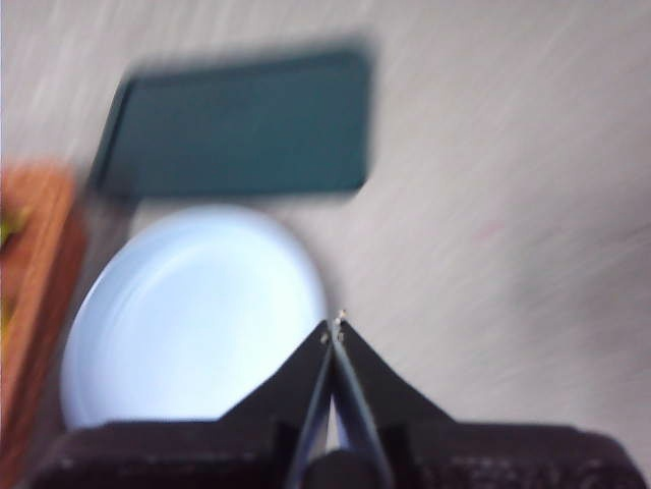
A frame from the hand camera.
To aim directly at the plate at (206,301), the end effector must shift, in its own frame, down.
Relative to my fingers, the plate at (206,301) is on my left.
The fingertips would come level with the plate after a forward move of 21.7cm.
